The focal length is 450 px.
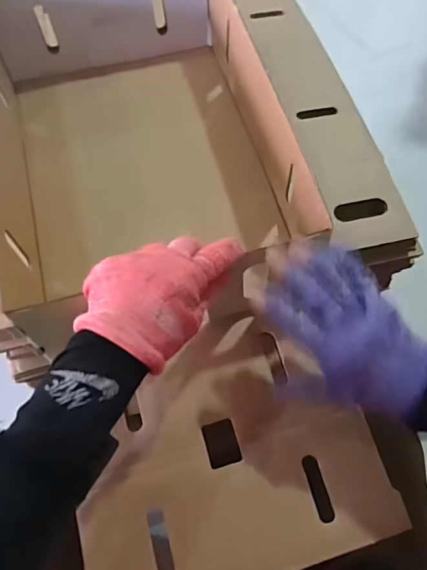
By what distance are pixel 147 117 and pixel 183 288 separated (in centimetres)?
36.1

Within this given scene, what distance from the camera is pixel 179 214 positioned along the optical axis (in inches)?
20.94

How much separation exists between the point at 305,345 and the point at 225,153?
0.32 metres

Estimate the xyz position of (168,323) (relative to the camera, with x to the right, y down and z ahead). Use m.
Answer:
(-0.031, 0.028, 0.317)

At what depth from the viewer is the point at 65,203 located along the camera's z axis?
54.4 cm

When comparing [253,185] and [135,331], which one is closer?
[135,331]

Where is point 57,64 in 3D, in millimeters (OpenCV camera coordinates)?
(-209, -298, 635)

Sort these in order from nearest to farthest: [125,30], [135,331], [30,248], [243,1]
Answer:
[135,331] < [30,248] < [125,30] < [243,1]

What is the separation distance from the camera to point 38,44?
0.61 m

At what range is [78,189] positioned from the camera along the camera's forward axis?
21.81 inches

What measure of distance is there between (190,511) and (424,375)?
9.09 inches

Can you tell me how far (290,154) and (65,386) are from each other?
29.7cm

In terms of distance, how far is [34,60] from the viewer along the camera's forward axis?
2.034 ft

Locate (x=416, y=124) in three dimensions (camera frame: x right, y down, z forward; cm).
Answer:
(92.5, -72.7, 200.9)

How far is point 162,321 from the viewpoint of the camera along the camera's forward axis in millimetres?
316

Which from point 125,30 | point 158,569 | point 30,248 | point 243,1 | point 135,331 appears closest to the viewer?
point 135,331

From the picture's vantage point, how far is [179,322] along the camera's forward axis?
0.32 meters

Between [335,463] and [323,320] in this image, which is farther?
[335,463]

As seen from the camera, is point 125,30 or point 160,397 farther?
point 125,30

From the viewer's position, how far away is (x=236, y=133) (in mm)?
582

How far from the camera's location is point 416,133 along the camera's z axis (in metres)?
2.03

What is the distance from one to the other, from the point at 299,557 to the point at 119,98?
56.7 centimetres

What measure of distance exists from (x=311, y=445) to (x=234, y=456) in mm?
73
